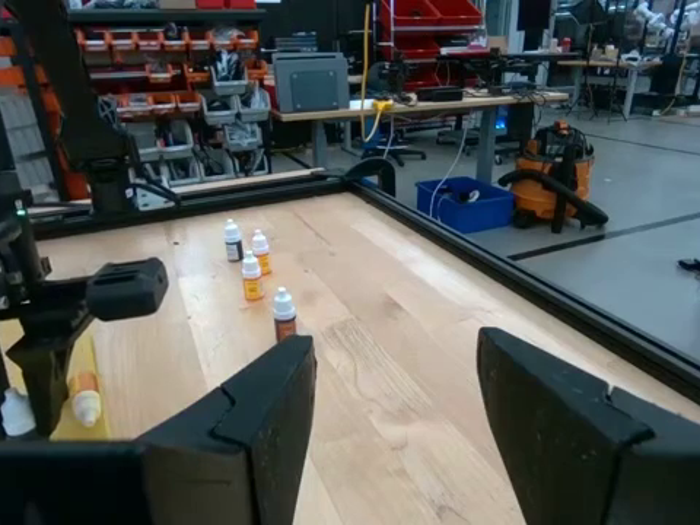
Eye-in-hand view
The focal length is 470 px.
[request] Check if the point at (407, 22) is closer to camera than the point at (129, 159). (yes/no)
[reply] No
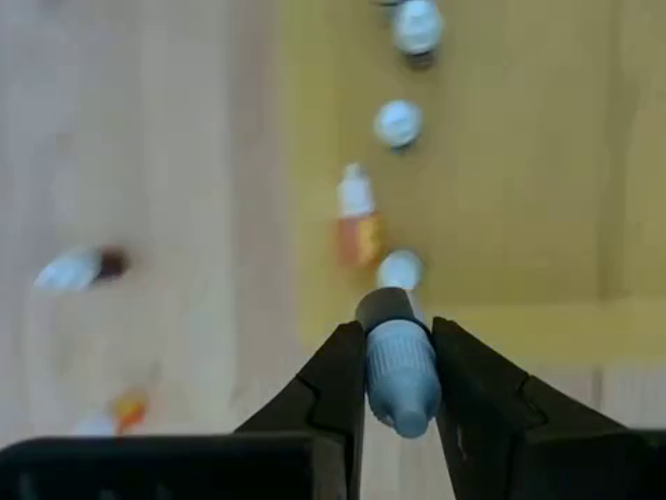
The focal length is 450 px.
[request] Check if the point at (27, 238) is closer to camera than the point at (578, 380). (yes/no)
[reply] No
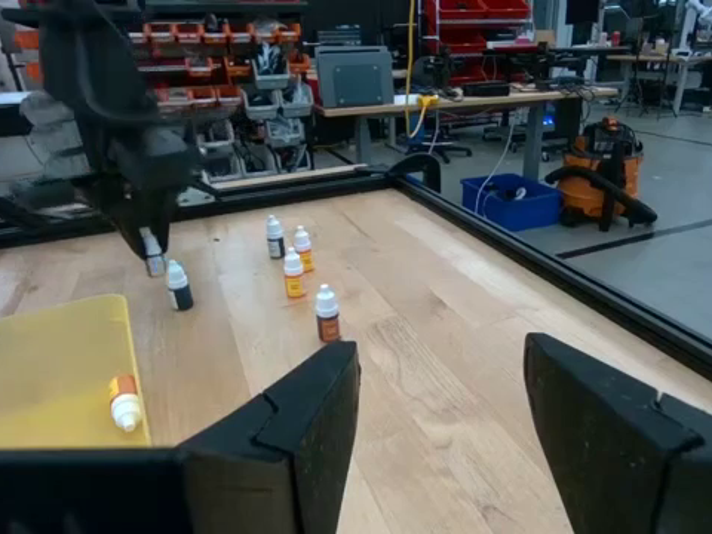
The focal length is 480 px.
[request] Check if the point at (31, 187) is closer to camera than the point at (395, 466). (yes/no)
[reply] No
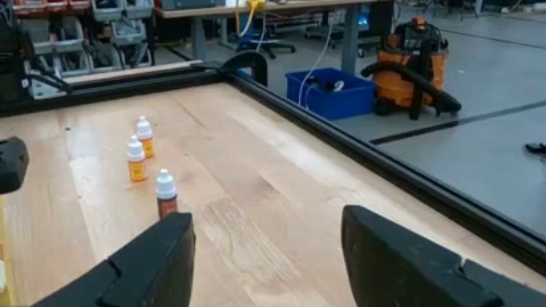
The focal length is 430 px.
[request] Check if the point at (488, 95) is closer to camera than the point at (336, 37). (yes/no)
[reply] Yes
